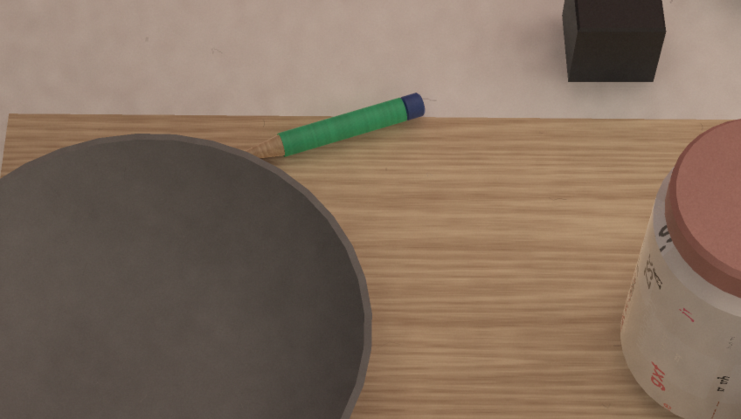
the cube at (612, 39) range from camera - 751 mm
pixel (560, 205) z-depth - 741 mm
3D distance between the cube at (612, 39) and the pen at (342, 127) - 123 mm
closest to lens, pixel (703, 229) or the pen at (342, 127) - pixel (703, 229)
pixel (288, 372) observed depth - 685 mm
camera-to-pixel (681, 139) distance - 761 mm
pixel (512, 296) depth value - 716 mm
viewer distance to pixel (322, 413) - 658 mm
